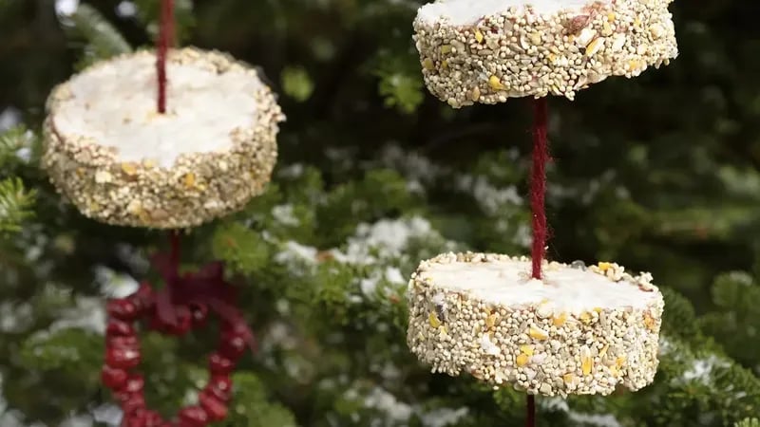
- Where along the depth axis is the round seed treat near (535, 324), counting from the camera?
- 18.4 inches, roughly.
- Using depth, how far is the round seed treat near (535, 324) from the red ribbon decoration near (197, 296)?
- Looks like 6.7 inches.
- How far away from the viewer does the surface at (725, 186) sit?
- I'd estimate 32.4 inches.
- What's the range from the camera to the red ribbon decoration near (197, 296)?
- I'd estimate 23.5 inches.
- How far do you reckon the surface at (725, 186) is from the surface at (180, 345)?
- Estimated: 11.3 inches.
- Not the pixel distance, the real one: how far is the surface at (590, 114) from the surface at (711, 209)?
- Somewhere around 3.1 inches.
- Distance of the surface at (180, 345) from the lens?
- It's about 32.0 inches away.
